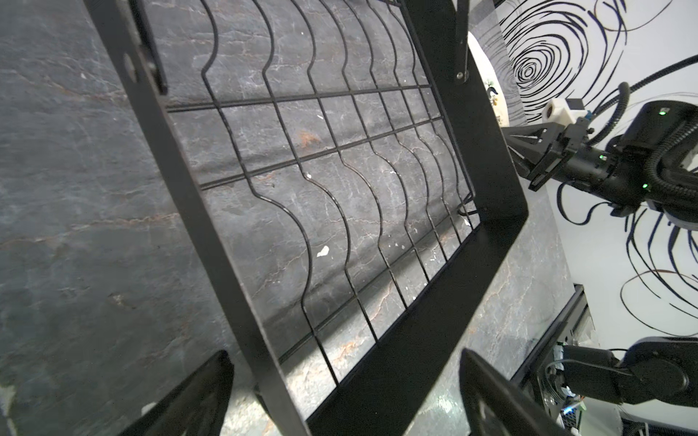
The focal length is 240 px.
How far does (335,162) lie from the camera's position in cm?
19.5

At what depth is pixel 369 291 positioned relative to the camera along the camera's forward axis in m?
0.19

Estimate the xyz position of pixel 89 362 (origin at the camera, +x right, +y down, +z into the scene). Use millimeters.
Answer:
(-108, 55, 102)

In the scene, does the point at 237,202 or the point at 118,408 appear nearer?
the point at 118,408

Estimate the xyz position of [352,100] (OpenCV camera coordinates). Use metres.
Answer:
(0.005, -0.101, 0.219)

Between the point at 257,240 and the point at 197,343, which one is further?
the point at 257,240

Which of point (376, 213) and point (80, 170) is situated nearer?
point (80, 170)

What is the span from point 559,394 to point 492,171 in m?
0.33

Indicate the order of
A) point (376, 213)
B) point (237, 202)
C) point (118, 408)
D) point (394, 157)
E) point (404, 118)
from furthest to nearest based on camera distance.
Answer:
point (404, 118), point (394, 157), point (376, 213), point (237, 202), point (118, 408)

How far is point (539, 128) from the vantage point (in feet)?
1.26

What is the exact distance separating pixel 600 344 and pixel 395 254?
69.2cm

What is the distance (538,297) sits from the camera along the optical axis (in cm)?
41.2

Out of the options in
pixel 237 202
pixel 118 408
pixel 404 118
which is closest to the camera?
pixel 118 408

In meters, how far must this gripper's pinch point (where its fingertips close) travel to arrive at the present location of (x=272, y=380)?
0.03

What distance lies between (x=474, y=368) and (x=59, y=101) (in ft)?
0.66

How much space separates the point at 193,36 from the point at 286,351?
18.9 cm

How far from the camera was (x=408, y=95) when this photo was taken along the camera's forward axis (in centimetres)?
28.2

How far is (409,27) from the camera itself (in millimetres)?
274

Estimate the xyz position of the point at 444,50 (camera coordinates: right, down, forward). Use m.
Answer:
(0.103, -0.168, 0.258)

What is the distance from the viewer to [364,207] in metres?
0.20

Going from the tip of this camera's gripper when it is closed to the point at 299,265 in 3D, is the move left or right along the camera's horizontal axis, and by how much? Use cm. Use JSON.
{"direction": "left", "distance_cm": 3.1}

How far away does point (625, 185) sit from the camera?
33.8cm

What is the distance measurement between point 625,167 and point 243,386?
0.51m

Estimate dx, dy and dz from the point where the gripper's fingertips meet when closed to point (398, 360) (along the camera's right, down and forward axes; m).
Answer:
(0.031, 0.025, 0.048)

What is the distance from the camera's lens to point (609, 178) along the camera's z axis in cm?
34.3

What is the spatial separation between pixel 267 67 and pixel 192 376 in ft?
0.58

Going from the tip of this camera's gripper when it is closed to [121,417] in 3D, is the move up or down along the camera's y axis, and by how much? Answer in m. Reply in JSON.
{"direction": "down", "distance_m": 0.028}
